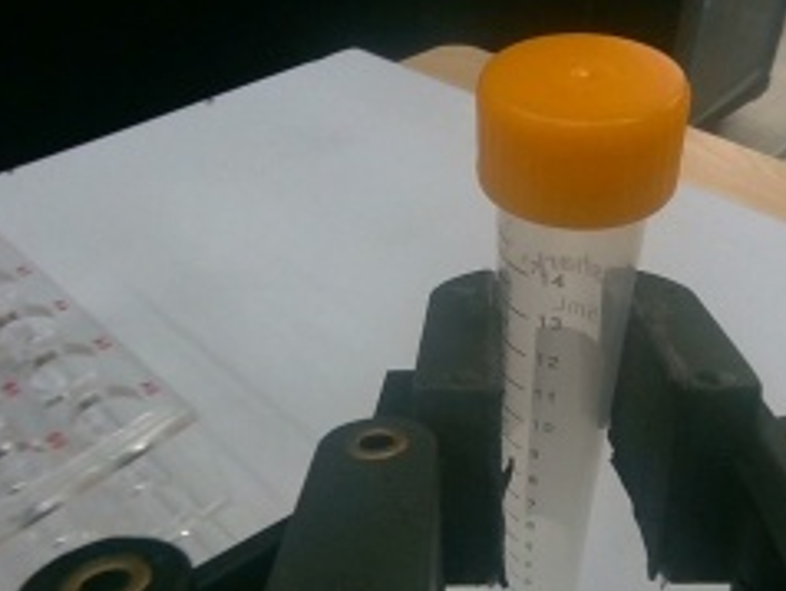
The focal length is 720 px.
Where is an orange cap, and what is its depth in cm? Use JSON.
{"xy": [579, 94], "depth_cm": 6.0}
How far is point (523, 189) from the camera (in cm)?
6.2
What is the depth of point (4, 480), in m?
0.16
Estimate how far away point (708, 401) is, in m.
0.07
